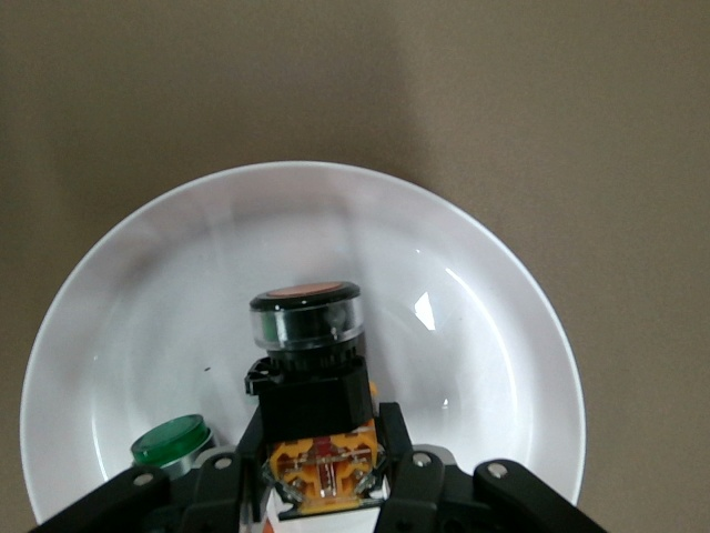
how far away is the green-capped switch near x=172, y=441 from the camera in this shot 13.3 cm.
Find the distance between the orange switch near x=308, y=372 and the camera. 12.8 cm.
How much distance separates the camera from the spot at pixel x=362, y=269? 14.8 cm.
what is distance of the pale pink plate near x=477, y=334 to the camera 14.9 cm.
6.5 cm: is the spot at pixel x=358, y=470 farther than that from the camera? Write 1 for yes and 0 for no. 1
